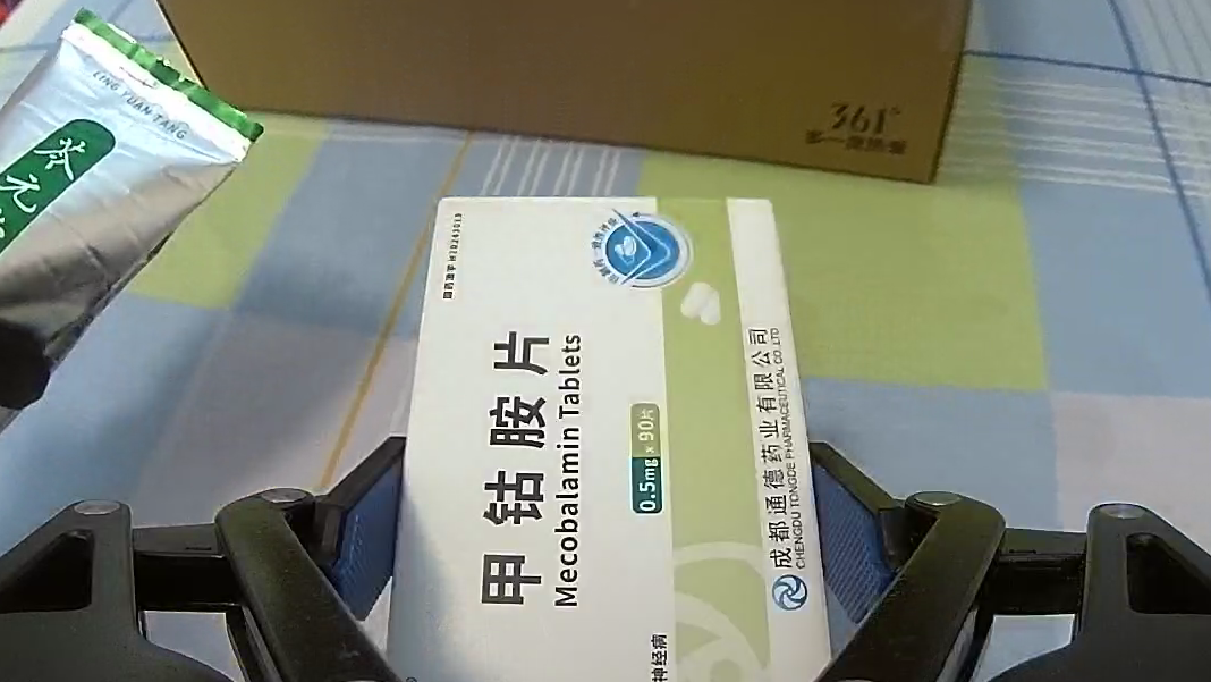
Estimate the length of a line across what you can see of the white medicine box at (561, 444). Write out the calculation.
Real size ≈ 6.4 cm
Edge pixels: (407, 446), (807, 443)
Size in the image = √((807 − 407)² + (446 − 443)²) = 400 px
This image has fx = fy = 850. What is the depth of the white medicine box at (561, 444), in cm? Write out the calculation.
Depth = focal length × real size ÷ size in the image = 850 × 6.4 ÷ 400 = 13.6 cm
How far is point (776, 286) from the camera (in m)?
0.147
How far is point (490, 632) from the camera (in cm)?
11.4
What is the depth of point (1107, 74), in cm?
33.4
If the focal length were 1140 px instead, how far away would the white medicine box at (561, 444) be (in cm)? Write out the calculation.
Depth = focal length × real size ÷ size in the image = 1140 × 6.4 ÷ 400 = 18.2 cm
